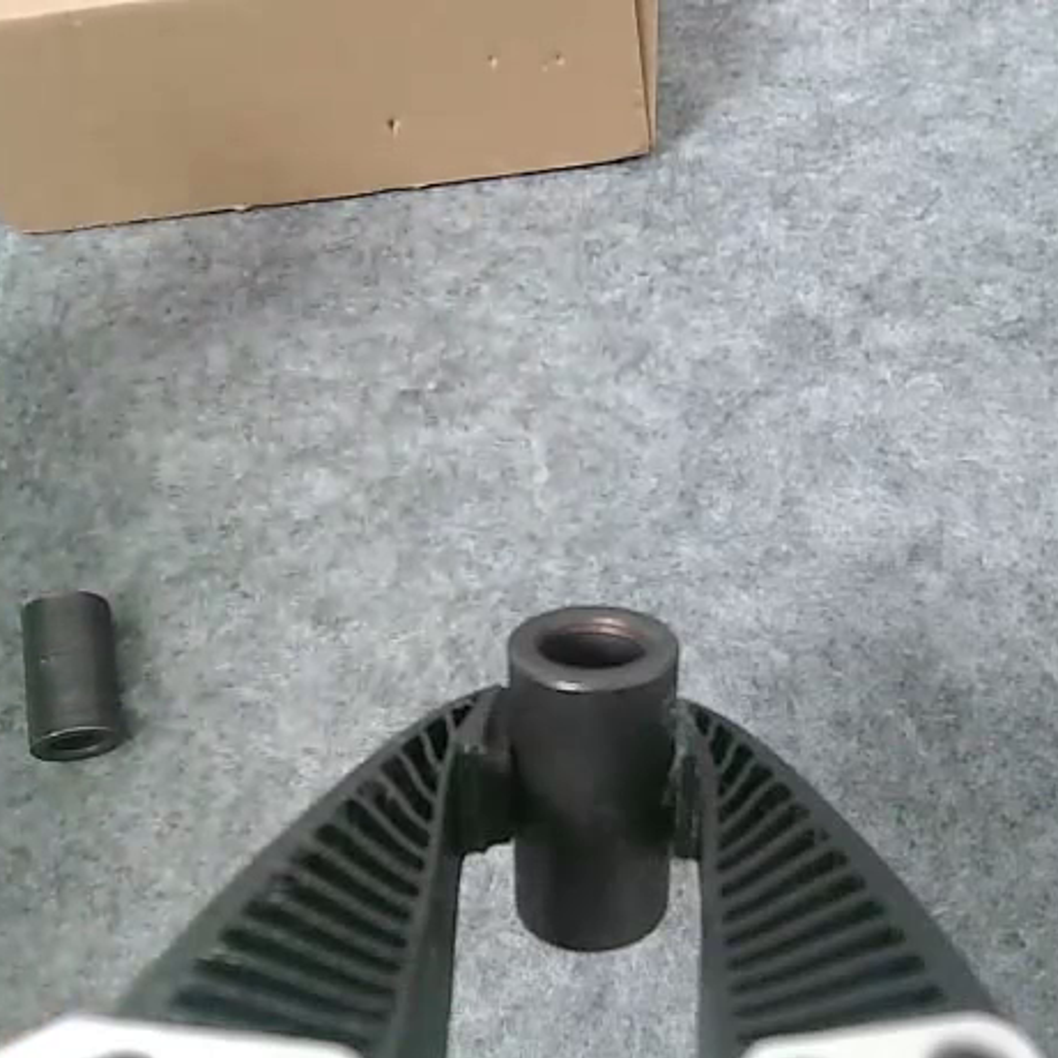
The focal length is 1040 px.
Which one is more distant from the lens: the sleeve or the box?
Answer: the box
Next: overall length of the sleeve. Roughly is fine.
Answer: about 4 centimeters
